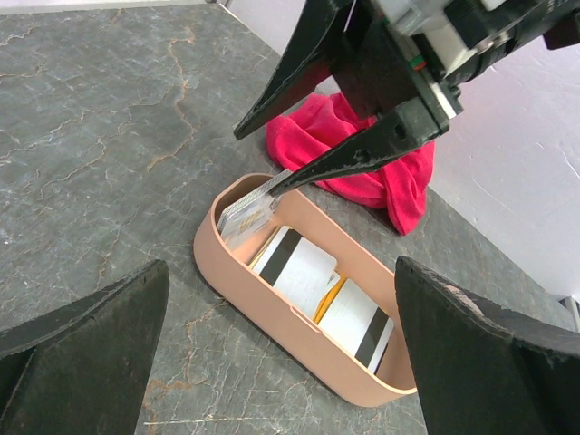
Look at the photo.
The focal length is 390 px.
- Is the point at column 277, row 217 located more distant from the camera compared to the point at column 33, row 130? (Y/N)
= Y.
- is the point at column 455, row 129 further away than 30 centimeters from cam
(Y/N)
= Y.
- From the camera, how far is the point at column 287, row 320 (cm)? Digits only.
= 24.8
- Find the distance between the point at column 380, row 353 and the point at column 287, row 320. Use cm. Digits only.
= 9.4
